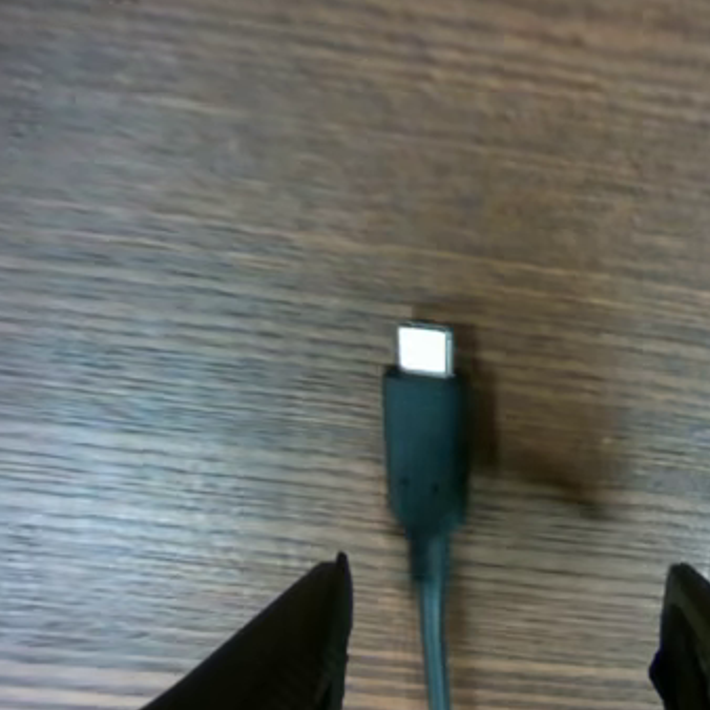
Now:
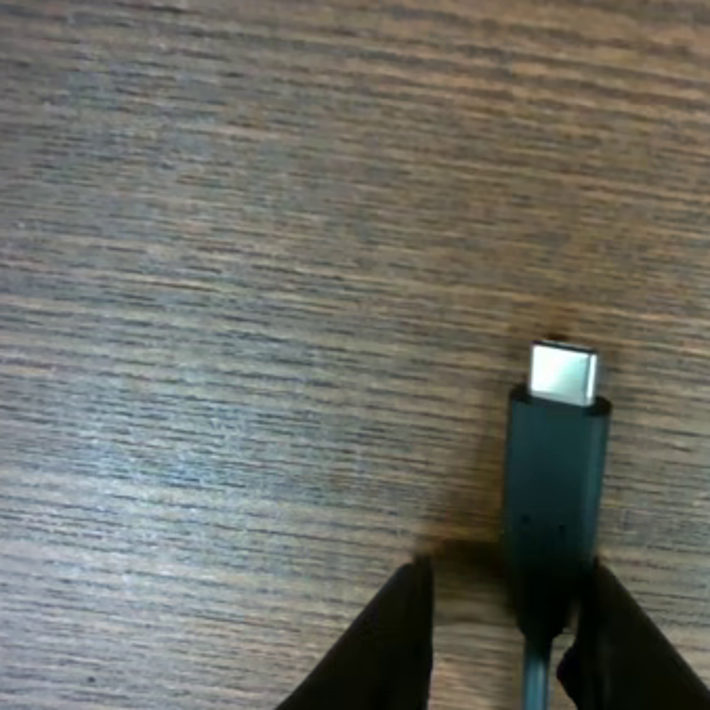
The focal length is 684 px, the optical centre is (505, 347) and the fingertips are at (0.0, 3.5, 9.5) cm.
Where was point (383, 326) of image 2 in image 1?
[323, 281]
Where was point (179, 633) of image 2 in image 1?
[137, 575]
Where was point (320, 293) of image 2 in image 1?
[266, 251]
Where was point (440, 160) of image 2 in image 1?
[370, 133]
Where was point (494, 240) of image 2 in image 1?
[418, 204]
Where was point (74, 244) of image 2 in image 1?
[41, 206]
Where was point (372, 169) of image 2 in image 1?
[311, 140]
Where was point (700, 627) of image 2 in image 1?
[613, 556]
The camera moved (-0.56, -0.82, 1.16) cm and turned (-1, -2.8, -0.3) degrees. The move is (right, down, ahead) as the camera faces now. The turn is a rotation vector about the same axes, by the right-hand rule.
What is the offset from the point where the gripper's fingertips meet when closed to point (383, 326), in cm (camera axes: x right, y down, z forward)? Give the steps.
Same point in image 1: (323, 281)
Lens distortion: small
With the camera's turn undone = (323, 281) rotated by (1, 2.8, 0.3) degrees = (358, 269)
Disparity in y = 269 − 326 = -57 px
Pixels from centre = 269 − 347 = -78 px
Depth = (focal length × move down − pixels from centre × move ahead) / disparity = (684 × (-0.82) − (-78) × 1.16) / (-57) = (-560.88 − (-90.48)) / (-57) = -470.4 / (-57) = 8.3 cm
Right of the camera = (x − centre x) × depth / focal length = (383 − 505) × 8.3 / 684 = -1.5 cm
Down from the camera = (y − centre y) × depth / focal length = (326 − 347) × 8.3 / 684 = -0.3 cm
From the fingertips = (right, down, depth) − fingertips = (-1.5, -0.3, 8.3) − (0.0, 3.5, 9.5) = (-1.5, -3.8, -1.2) cm
If I closed now, would that point be between the fingertips? no
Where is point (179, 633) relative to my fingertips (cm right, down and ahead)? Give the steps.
Same point in image 1: (137, 575)
Lens distortion: small
With the camera's turn undone = (137, 575) rotated by (1, 2.8, 0.3) degrees = (180, 555)
Disparity in y = 555 − 633 = -78 px
Pixels from centre = 555 − 347 = 208 px
Depth = (focal length × move down − pixels from centre × move ahead) / disparity = (684 × (-0.82) − 208 × 1.16) / (-78) = (-560.88 − 241.28) / (-78) = -802.16 / (-78) = 10.3 cm
Right of the camera = (x − centre x) × depth / focal length = (179 − 505) × 10.3 / 684 = -4.9 cm
Down from the camera = (y − centre y) × depth / focal length = (633 − 347) × 10.3 / 684 = 4.3 cm
From the fingertips = (right, down, depth) − fingertips = (-4.9, 4.3, 10.3) − (0.0, 3.5, 9.5) = (-4.9, 0.8, 0.8) cm
If I closed now, would that point be between the fingertips? maybe
